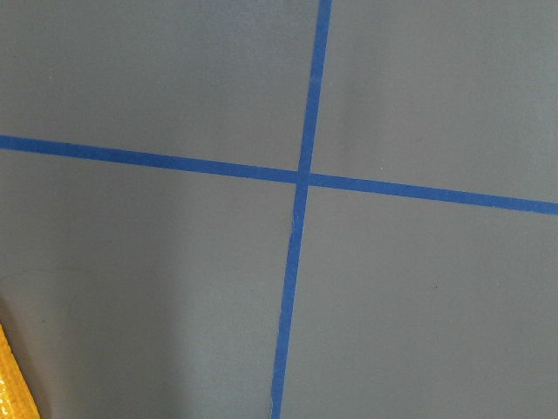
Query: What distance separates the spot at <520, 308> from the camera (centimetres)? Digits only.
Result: 35.3
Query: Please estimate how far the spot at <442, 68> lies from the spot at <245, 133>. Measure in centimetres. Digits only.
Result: 17.1
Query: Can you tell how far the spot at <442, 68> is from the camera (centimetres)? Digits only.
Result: 33.1
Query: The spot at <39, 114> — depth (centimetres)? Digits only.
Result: 29.9
